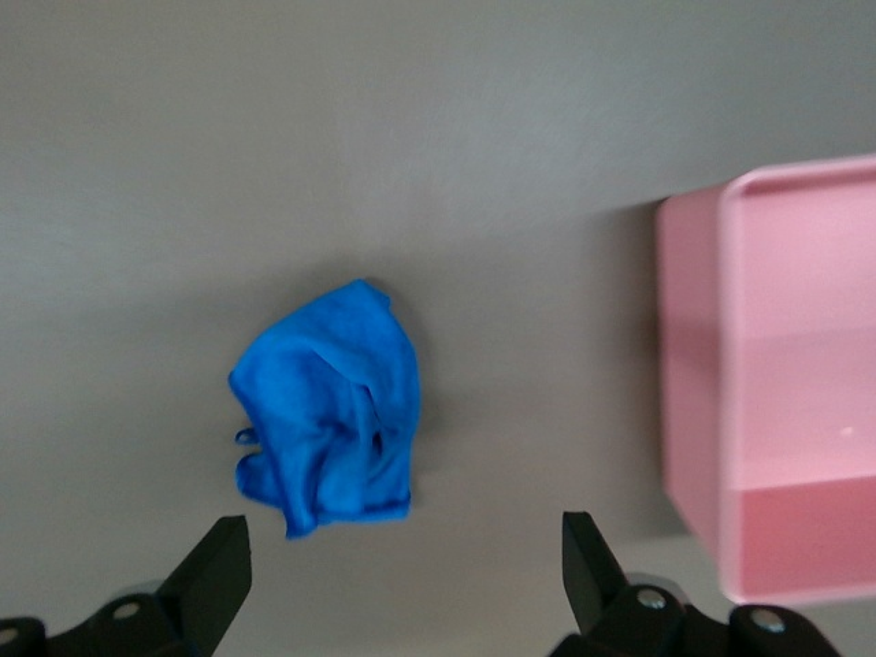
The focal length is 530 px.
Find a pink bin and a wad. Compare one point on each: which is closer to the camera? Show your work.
Pink bin: at (780, 411), depth ≈ 37.2 cm
Wad: at (329, 416), depth ≈ 33.3 cm
Depths: 33.3 < 37.2
Answer: wad
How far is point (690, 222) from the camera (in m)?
0.294
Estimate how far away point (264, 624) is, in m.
0.403
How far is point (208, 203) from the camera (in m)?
0.336
